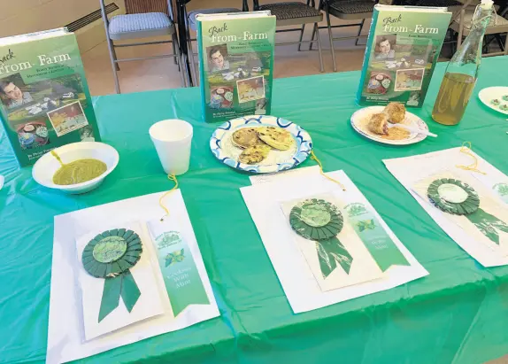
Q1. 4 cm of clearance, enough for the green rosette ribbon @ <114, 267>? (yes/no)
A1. no

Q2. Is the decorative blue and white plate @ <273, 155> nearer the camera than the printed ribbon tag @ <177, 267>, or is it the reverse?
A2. printed ribbon tag

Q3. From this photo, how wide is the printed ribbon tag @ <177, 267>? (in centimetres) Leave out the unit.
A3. 4.9

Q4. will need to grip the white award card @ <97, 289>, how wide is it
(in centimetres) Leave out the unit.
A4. 12.0

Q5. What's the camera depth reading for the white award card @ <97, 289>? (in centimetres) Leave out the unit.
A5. 69.3

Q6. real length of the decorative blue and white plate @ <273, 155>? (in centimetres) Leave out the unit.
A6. 19.7

